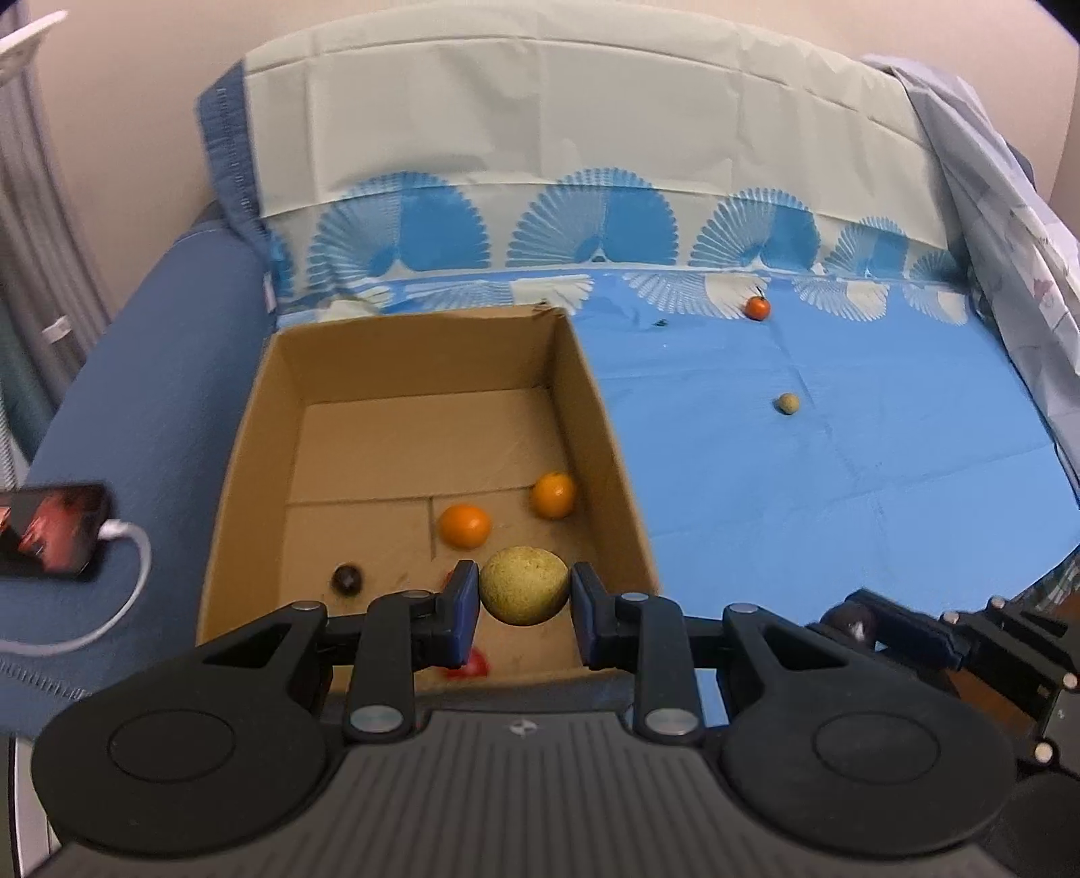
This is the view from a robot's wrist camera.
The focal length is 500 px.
the small round fruit @ <553, 495>, width
(in cm) Just the number.

3.7

Order the yellow-green fruit @ <523, 580> and the brown cardboard box @ <372, 425> by distance to the camera: which is closest?

yellow-green fruit

From the brown cardboard box @ <372, 425>, how far is the small round fruit @ <553, 495> (cm)? Just the number.

20.3

